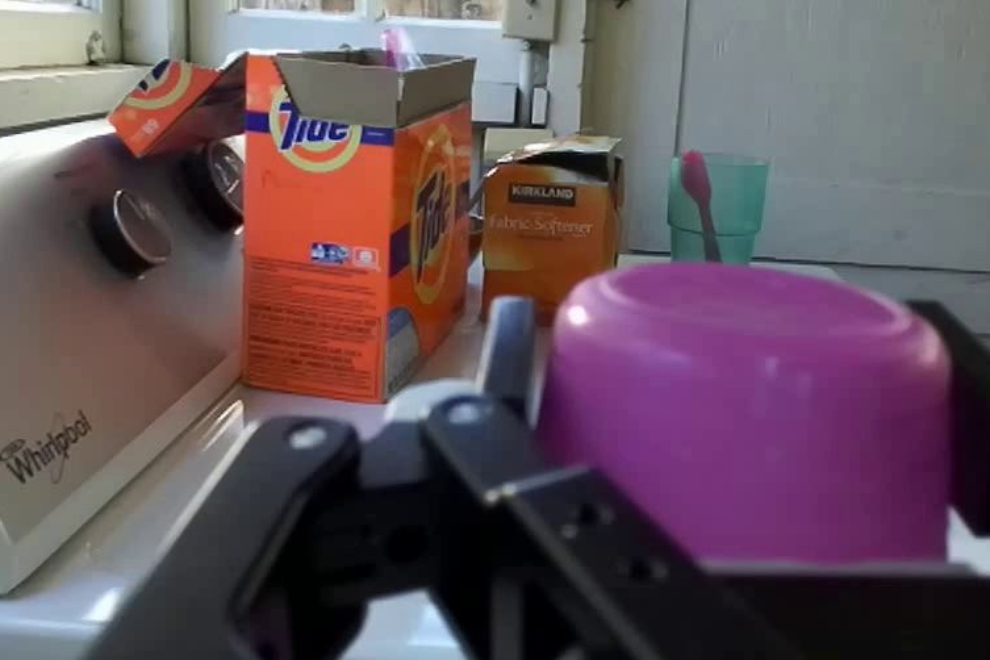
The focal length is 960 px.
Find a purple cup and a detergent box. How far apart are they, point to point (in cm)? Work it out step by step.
Purple cup: pixel (748, 426), depth ≈ 11.9 cm
Detergent box: pixel (321, 274), depth ≈ 61.5 cm
Difference in the image plane ≈ 16.0 cm
Depth difference = 61.5 - 11.9 = 49.6 cm
Straight-line distance = √(difference in the image plane² + depth difference²) = √(16.0² + 49.6²) = 52.1 cm
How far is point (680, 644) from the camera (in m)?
0.075
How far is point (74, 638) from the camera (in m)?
0.384
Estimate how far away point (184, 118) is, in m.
0.621
